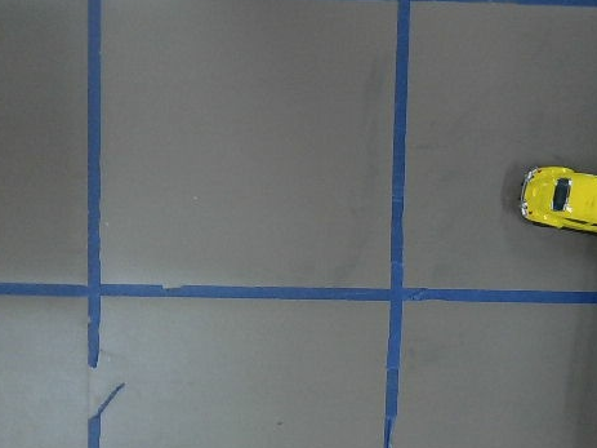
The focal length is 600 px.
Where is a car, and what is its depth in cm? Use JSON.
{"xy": [562, 198], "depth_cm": 46.0}
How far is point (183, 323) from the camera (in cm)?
49.1
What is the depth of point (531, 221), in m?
0.492
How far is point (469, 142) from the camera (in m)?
0.487
